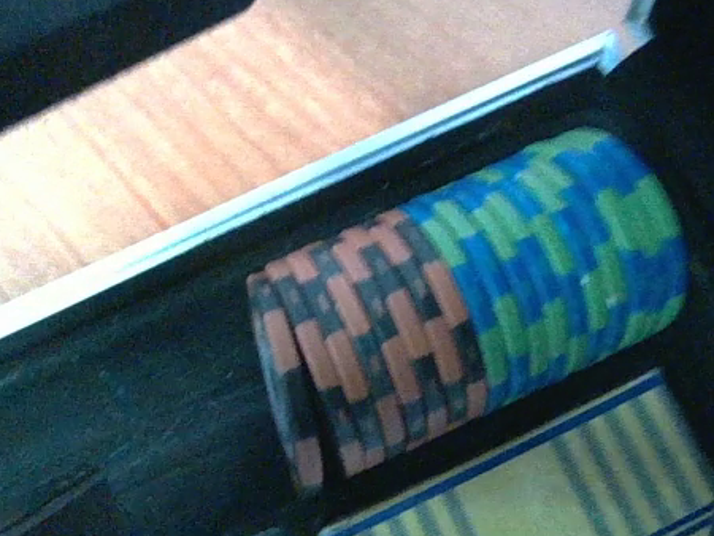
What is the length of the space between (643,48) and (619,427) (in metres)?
0.07

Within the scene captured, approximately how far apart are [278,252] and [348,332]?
0.093 ft

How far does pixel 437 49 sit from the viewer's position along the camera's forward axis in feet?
0.49

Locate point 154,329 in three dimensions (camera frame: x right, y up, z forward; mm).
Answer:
(-38, -11, 119)

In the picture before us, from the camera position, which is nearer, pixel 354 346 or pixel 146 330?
pixel 354 346

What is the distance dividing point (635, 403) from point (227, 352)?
79 millimetres

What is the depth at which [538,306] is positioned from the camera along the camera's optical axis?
9.2 centimetres

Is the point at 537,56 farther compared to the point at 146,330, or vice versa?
the point at 537,56

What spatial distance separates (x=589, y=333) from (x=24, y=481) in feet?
0.38

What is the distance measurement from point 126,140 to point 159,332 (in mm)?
55

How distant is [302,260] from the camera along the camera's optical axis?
10.1 cm

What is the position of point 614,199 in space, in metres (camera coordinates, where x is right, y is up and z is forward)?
(0.039, 0.011, 0.092)

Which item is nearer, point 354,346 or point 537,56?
point 354,346

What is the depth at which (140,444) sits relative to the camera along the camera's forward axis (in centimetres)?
12.9

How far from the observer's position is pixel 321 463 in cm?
9.6

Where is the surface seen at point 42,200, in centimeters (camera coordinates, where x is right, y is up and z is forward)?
(-7.3, 1.6, 14.9)

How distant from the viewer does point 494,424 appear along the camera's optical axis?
0.343 ft

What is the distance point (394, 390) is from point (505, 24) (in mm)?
100

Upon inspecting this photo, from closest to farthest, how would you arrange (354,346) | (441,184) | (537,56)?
(354,346) → (441,184) → (537,56)

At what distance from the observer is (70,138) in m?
0.15

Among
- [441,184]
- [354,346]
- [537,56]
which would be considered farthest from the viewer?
[537,56]

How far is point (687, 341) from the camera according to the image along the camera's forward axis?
0.10 metres

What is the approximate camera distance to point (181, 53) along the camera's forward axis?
154 millimetres
